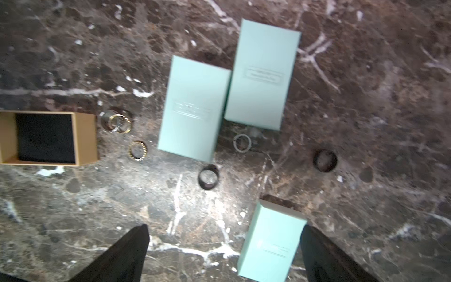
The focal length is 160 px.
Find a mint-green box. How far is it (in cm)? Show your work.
Location: (266, 50)
Endpoints: (233, 69), (290, 81)
Apparent size = sqrt((290 - 233)**2 + (81 - 69)**2) = 58 px
Physical size ~ 5.1 cm
Distance from the camera = focal length * physical size / apparent size = 160 * 5.1 / 58 = 14.1 cm
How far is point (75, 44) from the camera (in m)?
0.164
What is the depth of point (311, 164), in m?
0.176
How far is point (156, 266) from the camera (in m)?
0.192
